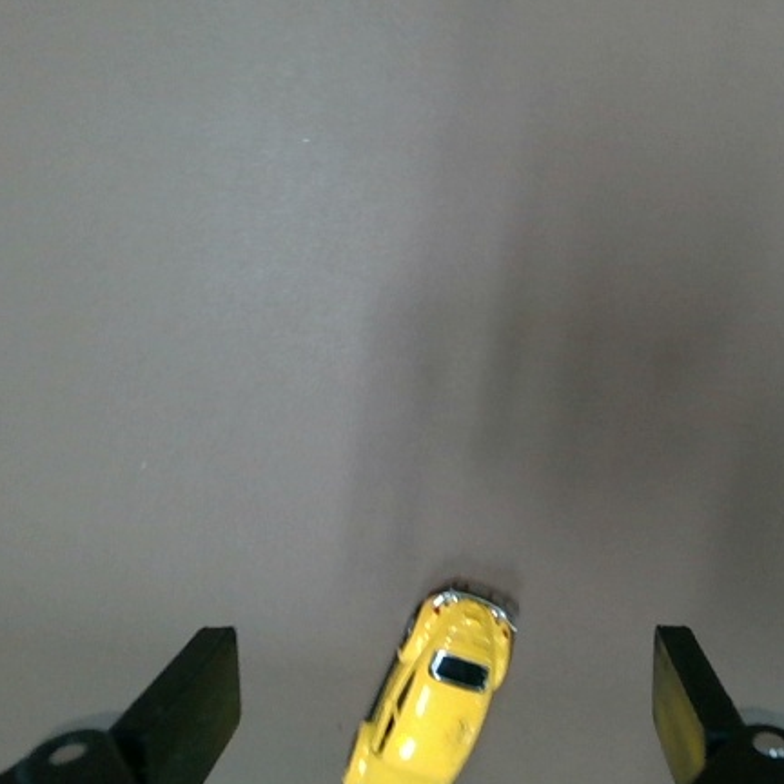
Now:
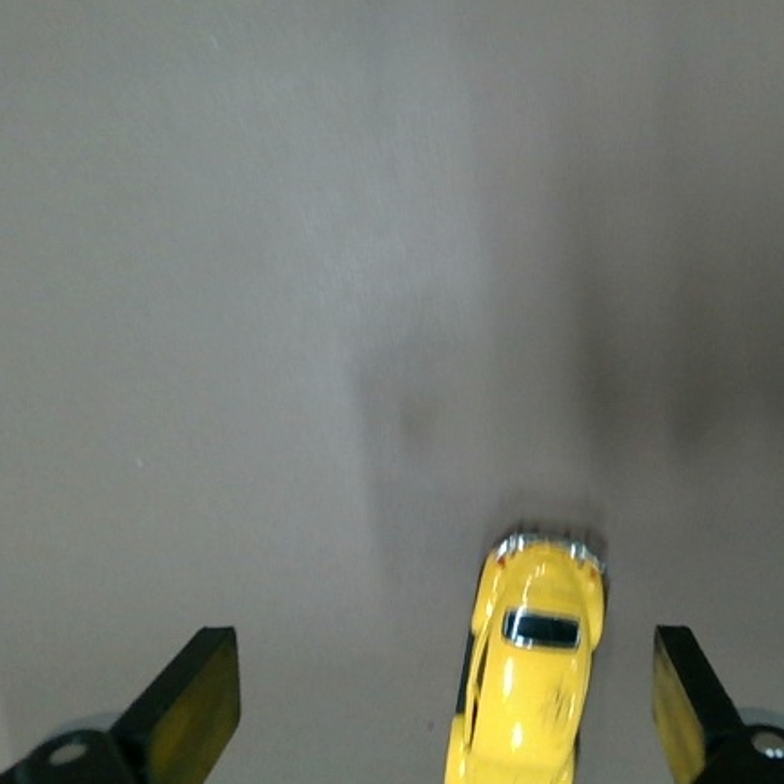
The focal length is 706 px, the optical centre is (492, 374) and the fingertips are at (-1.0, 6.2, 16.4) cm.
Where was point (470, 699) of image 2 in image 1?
[386, 714]
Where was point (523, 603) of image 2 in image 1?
[447, 645]
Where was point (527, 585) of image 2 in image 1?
[453, 631]
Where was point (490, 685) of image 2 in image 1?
[409, 707]
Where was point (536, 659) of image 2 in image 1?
[449, 693]
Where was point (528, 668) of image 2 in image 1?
[441, 699]
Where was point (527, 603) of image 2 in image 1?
[450, 646]
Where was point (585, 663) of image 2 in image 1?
[486, 702]
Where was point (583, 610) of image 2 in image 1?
[493, 659]
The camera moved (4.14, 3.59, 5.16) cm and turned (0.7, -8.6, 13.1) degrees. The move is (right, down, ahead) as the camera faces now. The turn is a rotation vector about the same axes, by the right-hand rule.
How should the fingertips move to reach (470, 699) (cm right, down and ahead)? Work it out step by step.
In image 1: (386, 714)
Lens distortion: small
With the camera's turn undone = (386, 714) rotated by (-0.7, 8.6, -13.1) degrees = (572, 727)
Parallax in x = 572 - 470 = 102 px
Pixels from centre = 572 - 492 = 80 px
Depth = (focal length × move right - pixels from centre × move ahead) / parallax = (706 × 4.14 - 80 × 5.16) / 102 = (2922.84 - 412.8) / 102 = 2510.04 / 102 = 24.6 cm
Right of the camera = (x - centre x) × depth / focal length = (470 - 492) × 24.6 / 706 = -0.8 cm
Down from the camera = (y - centre y) × depth / focal length = (699 - 374) × 24.6 / 706 = 11.3 cm
From the fingertips = (right, down, depth) - fingertips = (-0.8, 11.3, 24.6) - (-1.0, 6.2, 16.4) = (0.2, 5.1, 8.2) cm
If I closed now, would that point be between the fingertips? no
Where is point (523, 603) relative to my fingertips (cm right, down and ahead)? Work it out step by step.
In image 1: (447, 645)
Lens distortion: small
With the camera's turn undone = (447, 645) rotated by (-0.7, 8.6, -13.1) degrees = (617, 648)
Parallax in x = 617 - 523 = 94 px
Pixels from centre = 617 - 492 = 125 px
Depth = (focal length × move right - pixels from centre × move ahead) / parallax = (706 × 4.14 - 125 × 5.16) / 94 = (2922.84 - 645) / 94 = 2277.84 / 94 = 24.2 cm
Right of the camera = (x - centre x) × depth / focal length = (523 - 492) × 24.2 / 706 = 1.1 cm
Down from the camera = (y - centre y) × depth / focal length = (603 - 374) × 24.2 / 706 = 7.8 cm
From the fingertips = (right, down, depth) - fingertips = (1.1, 7.8, 24.2) - (-1.0, 6.2, 16.4) = (2.1, 1.6, 7.8) cm
If I closed now, would that point be between the fingertips? no
